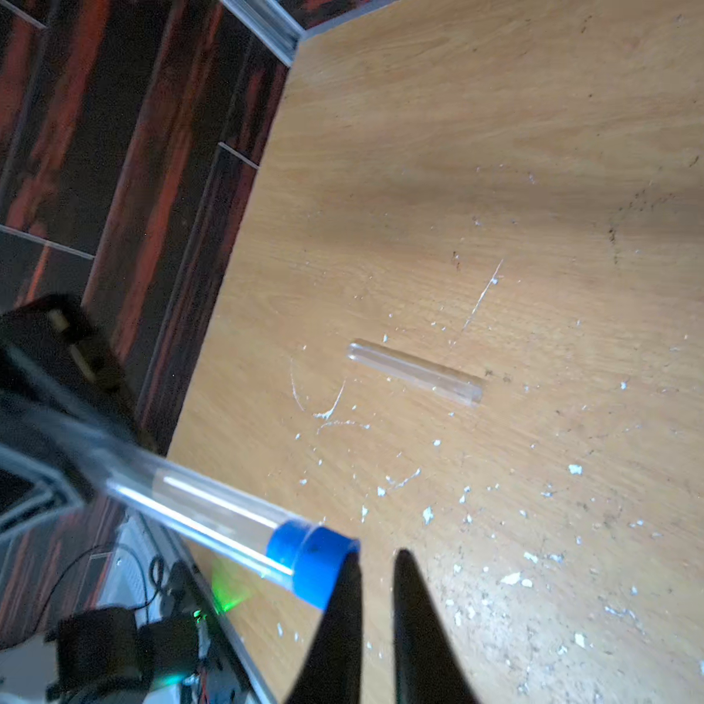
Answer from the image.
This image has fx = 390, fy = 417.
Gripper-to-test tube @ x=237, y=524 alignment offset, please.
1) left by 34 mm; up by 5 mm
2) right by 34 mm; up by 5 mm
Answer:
1
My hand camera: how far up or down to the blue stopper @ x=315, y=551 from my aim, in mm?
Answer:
up by 8 mm
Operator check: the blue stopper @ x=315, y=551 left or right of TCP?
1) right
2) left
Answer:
2
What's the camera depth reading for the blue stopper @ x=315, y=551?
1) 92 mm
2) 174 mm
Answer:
1
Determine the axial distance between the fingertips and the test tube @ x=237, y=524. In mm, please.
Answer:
9 mm
